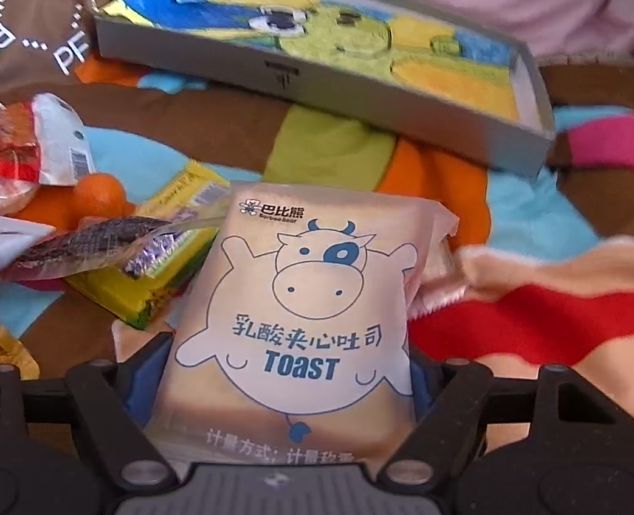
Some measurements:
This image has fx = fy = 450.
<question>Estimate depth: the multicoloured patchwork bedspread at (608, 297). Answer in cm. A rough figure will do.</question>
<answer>20 cm</answer>
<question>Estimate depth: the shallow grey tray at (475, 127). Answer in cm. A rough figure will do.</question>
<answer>26 cm</answer>
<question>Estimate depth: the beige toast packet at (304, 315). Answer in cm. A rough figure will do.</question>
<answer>13 cm</answer>
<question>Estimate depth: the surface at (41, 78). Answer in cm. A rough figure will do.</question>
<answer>29 cm</answer>
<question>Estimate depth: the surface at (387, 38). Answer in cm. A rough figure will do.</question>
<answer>41 cm</answer>
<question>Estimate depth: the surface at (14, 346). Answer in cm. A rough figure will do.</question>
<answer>13 cm</answer>
